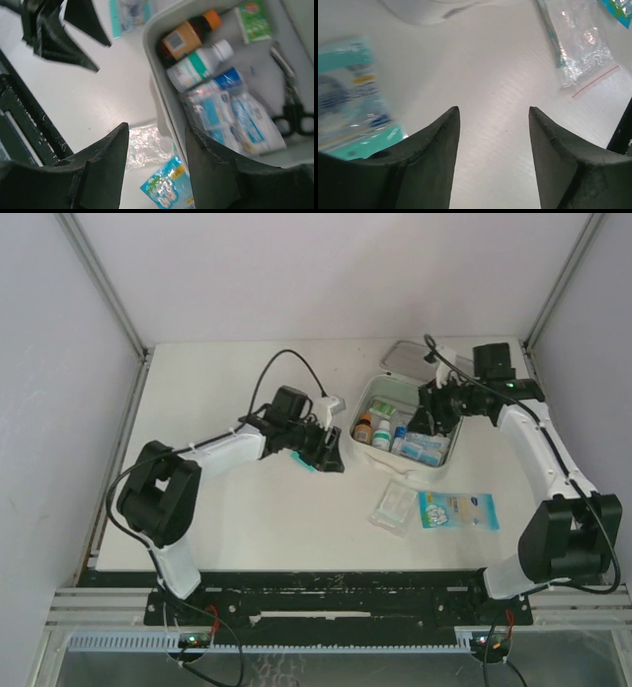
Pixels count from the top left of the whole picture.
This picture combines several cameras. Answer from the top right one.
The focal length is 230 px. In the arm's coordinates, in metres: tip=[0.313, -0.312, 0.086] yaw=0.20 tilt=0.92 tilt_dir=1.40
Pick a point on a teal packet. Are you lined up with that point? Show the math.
Teal packet: at (327, 94)
Going straight down, the gripper lands at: (461, 100)
Gap right in the picture ≈ -0.104 m
Gap up in the picture ≈ 0.011 m
Picture right, in the arm's axes = (cos(yaw), sin(yaw)) = (cos(0.20), sin(0.20)) = (0.980, 0.199)
Picture up, in the arm's axes = (-sin(yaw), cos(yaw)) = (-0.199, 0.980)
Move = gap right × picture right + gap up × picture up = -0.104 × (0.980, 0.199) + 0.011 × (-0.199, 0.980) = (-0.104, -0.010) m
New position = tip + move = (0.313, -0.312) + (-0.104, -0.010) = (0.209, -0.322) m
Distance to move = √((-0.104)² + (-0.010)²) = 0.104 m
Lined up (within 0.02 m)? 0.104 ≥ 0.02, so no
